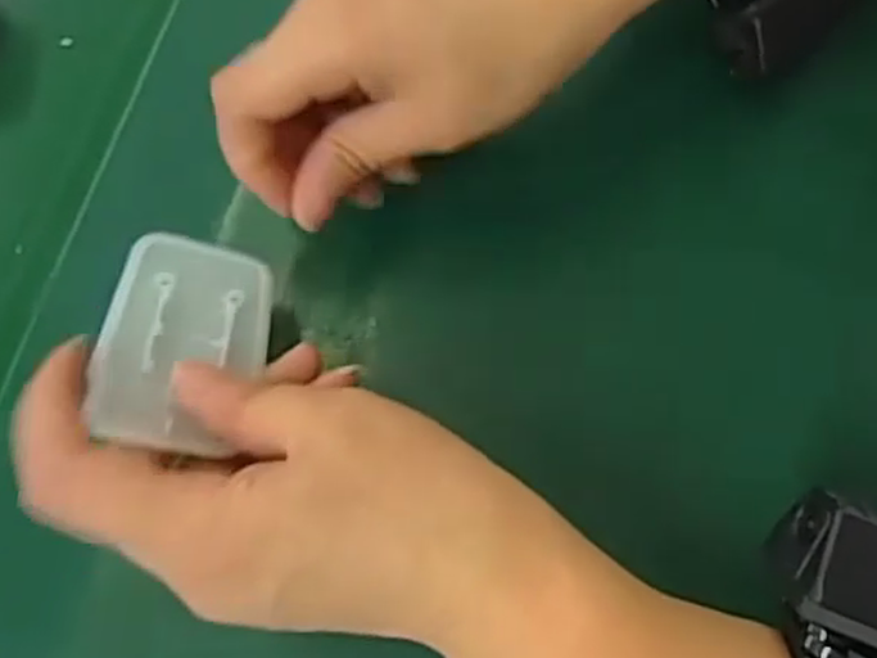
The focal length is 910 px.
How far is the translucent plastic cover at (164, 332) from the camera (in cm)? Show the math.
Edge pixels: (205, 242), (153, 452)
Real size ≈ 6.4 cm
Size in pixels = √((205 − 153)² + (452 − 242)²) = 216 px
Distance from the camera = focal length × real size ÷ size in pixels = 910 × 6.4 ÷ 216 = 27.0 cm
